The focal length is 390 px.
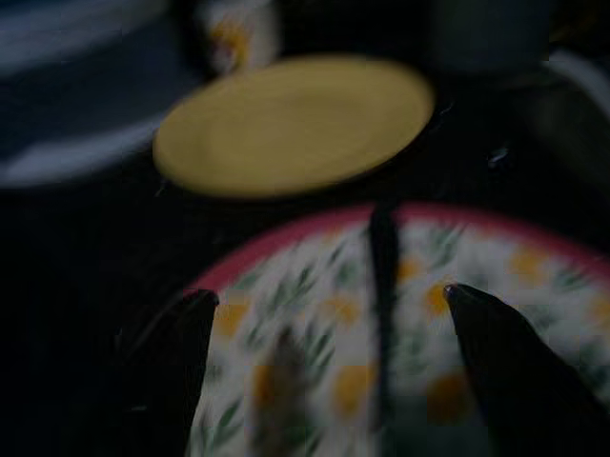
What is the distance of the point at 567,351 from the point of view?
0.473ft

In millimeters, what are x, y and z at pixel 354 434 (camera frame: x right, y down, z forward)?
(16, 74, 137)

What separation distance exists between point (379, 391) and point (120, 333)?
0.129 m

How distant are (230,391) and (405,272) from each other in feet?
0.306

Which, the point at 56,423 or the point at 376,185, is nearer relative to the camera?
the point at 56,423

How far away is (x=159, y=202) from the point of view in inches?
10.57

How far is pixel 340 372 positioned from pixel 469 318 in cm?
7.3

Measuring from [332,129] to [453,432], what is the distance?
23.5 centimetres

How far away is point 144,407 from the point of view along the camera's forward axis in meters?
0.066

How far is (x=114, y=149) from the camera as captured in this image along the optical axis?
32.1 centimetres

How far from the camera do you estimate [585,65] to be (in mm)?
351

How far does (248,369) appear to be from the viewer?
15.6 centimetres

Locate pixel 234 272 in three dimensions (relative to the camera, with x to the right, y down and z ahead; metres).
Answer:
(-0.037, 0.022, 0.193)

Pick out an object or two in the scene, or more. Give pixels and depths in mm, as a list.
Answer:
- thin dark utensil [383,287]: 178 mm

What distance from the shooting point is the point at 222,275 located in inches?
7.55

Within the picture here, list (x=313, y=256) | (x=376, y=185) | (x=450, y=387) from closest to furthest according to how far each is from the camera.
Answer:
(x=450, y=387)
(x=313, y=256)
(x=376, y=185)

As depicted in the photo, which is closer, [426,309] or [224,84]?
[426,309]

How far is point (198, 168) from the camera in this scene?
0.940 ft
